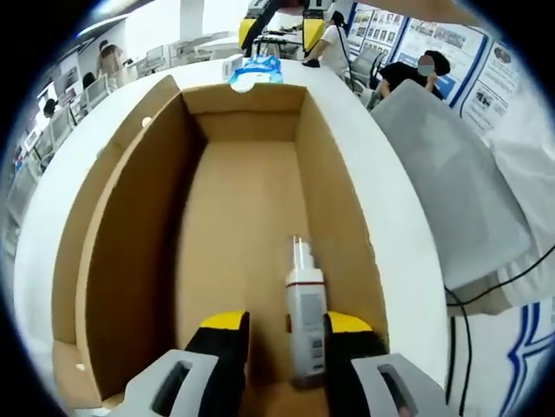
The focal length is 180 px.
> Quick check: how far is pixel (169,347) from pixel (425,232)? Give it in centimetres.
33.9
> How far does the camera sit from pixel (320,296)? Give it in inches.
4.7
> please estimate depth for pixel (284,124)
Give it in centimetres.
21.3
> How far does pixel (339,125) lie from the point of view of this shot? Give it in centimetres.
29.9
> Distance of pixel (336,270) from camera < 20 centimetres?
yes
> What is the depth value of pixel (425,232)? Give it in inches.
8.4
